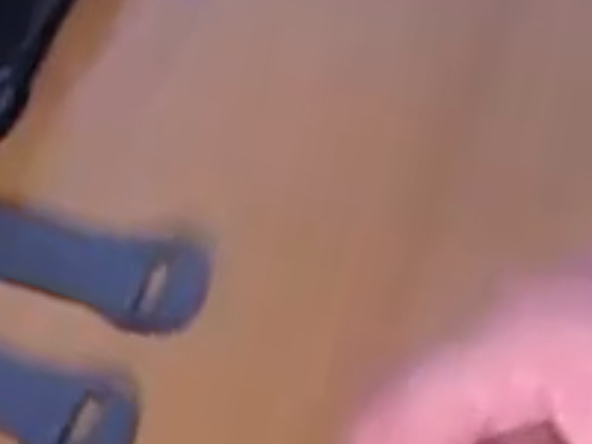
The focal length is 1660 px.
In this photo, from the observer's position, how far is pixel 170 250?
42.5cm

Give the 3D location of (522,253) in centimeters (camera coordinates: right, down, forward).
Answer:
(8.1, 1.1, 61.0)

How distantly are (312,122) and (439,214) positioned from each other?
0.058 metres

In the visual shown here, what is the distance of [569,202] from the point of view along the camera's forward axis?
594mm

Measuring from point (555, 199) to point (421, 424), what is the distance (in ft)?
0.979

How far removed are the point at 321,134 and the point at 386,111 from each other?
0.025 meters

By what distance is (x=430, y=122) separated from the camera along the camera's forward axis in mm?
576

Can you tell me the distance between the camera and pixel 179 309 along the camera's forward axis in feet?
1.370

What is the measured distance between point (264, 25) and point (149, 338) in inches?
7.09

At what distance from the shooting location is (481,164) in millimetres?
586

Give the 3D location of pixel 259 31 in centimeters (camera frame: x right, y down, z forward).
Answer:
(-1.3, -6.4, 56.3)

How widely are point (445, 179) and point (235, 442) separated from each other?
21.5cm

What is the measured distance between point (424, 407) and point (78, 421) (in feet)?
0.371

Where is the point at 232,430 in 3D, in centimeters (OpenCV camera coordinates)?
(-1.5, 5.1, 40.3)

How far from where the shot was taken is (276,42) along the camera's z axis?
22.19 inches

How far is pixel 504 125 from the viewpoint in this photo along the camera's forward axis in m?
0.574

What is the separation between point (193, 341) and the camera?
0.412m

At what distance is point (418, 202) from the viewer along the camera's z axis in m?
0.600
